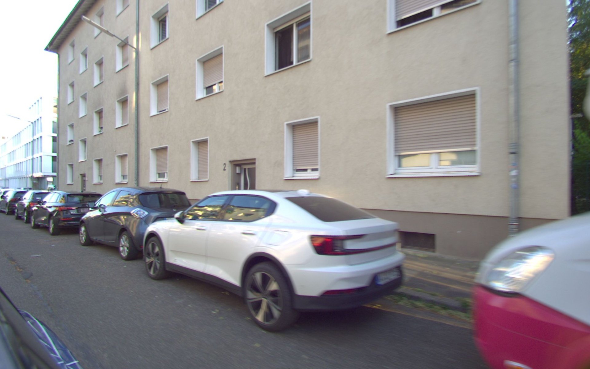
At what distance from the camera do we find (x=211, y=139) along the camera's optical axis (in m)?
11.2

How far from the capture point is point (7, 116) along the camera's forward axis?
105ft

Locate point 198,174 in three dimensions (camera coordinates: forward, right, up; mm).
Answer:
(12379, -3732, 345)

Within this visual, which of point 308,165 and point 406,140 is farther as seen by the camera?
point 308,165

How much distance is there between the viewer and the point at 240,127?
10121mm

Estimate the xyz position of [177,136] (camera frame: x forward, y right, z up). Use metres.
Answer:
(12.88, -4.76, 1.90)

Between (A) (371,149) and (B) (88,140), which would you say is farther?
(B) (88,140)

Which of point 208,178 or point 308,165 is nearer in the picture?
point 308,165

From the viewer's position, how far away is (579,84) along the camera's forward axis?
255 cm

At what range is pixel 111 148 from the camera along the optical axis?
18088 mm

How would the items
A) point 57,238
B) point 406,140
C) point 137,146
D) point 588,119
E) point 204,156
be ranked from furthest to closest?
point 137,146
point 204,156
point 57,238
point 406,140
point 588,119

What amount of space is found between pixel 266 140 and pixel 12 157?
9632 cm

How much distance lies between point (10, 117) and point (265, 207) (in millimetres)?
41573

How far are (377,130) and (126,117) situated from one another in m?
15.6

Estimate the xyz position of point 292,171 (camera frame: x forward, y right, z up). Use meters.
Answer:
(9.09, 0.05, 0.35)

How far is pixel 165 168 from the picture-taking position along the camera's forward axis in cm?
1420

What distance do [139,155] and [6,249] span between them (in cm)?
834

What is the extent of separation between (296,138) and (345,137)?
1860mm

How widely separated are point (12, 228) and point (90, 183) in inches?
379

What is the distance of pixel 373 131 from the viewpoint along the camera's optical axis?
22.9 feet

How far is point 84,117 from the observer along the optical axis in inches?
854

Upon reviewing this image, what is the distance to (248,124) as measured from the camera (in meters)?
9.90

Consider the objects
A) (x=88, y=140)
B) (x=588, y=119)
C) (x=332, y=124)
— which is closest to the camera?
(x=588, y=119)
